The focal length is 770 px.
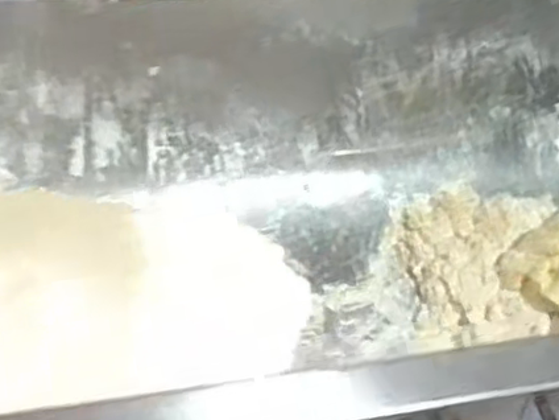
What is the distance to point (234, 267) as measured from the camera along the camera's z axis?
117.1 centimetres

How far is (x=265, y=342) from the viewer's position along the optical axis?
1.119 m

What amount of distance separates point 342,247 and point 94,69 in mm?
488

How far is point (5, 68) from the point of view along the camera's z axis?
1.084 metres

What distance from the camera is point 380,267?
1.264 metres

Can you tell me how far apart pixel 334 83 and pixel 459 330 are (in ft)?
1.409

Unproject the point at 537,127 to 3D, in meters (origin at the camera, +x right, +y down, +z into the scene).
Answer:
(0.453, -0.146, 1.368)

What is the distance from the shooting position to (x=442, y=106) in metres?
1.302

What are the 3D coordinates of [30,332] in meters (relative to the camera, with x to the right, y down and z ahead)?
(-0.309, 0.151, 0.955)

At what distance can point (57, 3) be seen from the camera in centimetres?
105.6

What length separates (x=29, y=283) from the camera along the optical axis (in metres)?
0.967

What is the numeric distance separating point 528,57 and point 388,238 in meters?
0.388

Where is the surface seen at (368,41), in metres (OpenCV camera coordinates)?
(0.140, -0.266, 1.215)

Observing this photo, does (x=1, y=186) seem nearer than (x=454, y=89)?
Yes

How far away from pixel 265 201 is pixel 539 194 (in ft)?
1.642

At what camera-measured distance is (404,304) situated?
1.221 m

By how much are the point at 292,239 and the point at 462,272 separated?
275 mm

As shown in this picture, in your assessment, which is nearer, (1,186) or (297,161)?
(1,186)

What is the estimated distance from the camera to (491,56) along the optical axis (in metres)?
1.291

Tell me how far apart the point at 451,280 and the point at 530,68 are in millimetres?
405
